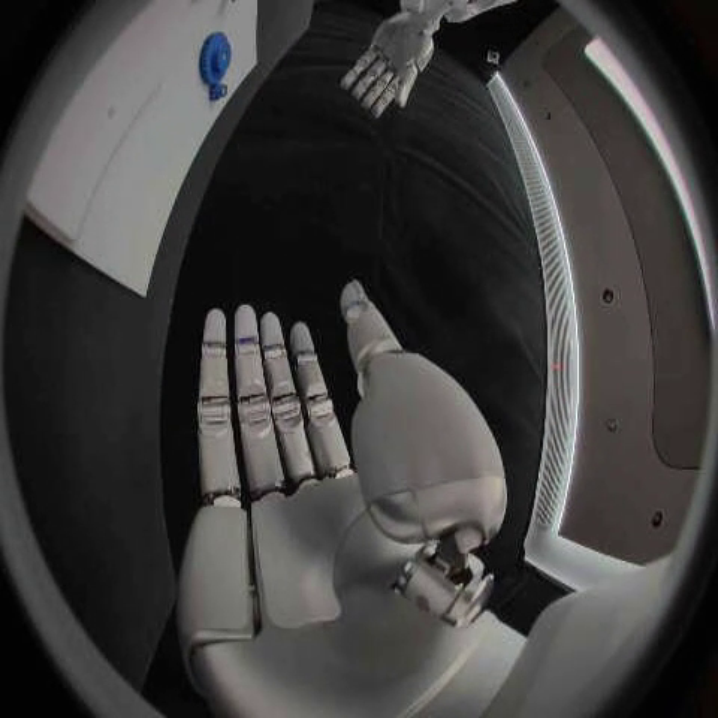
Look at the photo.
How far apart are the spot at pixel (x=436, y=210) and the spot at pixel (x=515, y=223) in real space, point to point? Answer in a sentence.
The direct distance between the spot at pixel (x=436, y=210) and the spot at pixel (x=515, y=223) works out to 25.3 inches.
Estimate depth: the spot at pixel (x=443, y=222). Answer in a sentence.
The distance between the lens and the spot at pixel (x=443, y=222) is 29.7 inches.
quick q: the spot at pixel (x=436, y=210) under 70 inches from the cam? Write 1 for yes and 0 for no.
1
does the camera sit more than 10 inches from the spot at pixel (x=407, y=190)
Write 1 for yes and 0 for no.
1
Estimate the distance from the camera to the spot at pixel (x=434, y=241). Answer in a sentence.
The distance from the camera to the spot at pixel (x=434, y=241) comes out to 28.7 inches.
